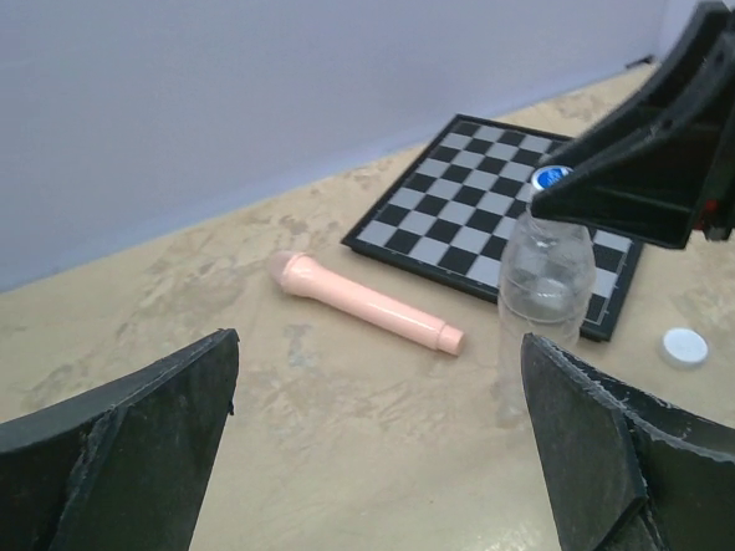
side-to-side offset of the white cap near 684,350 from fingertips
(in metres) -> Right 0.270 m
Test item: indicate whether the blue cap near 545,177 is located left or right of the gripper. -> Right
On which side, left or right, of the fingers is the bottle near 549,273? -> Right
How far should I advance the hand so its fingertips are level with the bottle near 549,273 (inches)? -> Approx. 4.5 in
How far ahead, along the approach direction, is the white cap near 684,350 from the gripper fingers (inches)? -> Approx. 6.1 in
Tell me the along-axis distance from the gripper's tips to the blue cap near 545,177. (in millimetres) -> Approx. 142 mm
